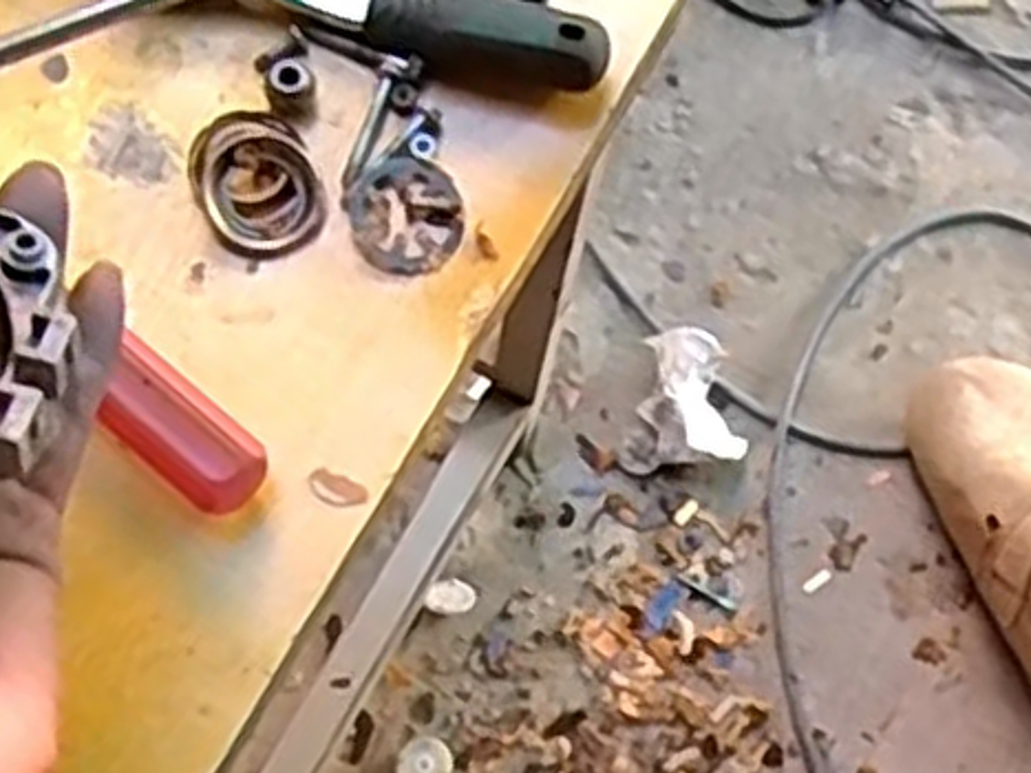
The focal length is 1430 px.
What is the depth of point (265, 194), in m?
0.397
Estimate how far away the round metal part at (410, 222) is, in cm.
40.7
